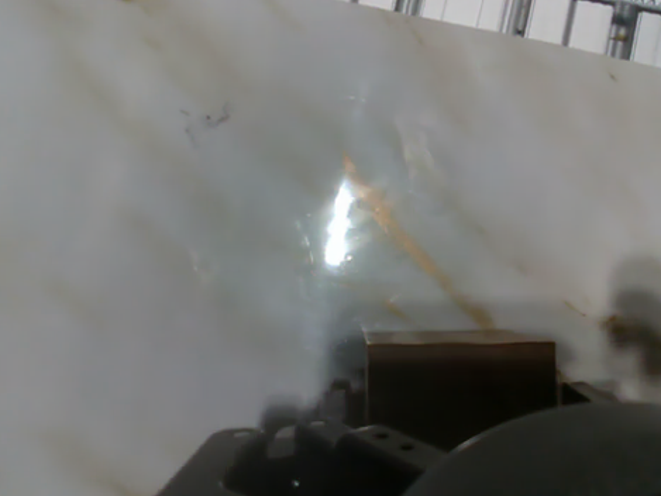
Input: Depth of the spot at 2,360 from the viewer? Tell me briefly.
Output: The distance from the camera to the spot at 2,360 is 26.0 centimetres.
Input: What's the camera depth reading for the spot at 605,202? Tell me briefly.
Output: The distance from the camera to the spot at 605,202 is 26.0 centimetres.
Input: How distant is the spot at 2,360 from the spot at 613,171? Tell me briefly.
Output: Between the spot at 613,171 and the spot at 2,360, the distance is 26.0 centimetres.
Input: Where along the depth axis is the spot at 592,261, counting from the camera? Tell me briefly.
Output: From the viewpoint of this photo, the spot at 592,261 is 25.9 centimetres away.
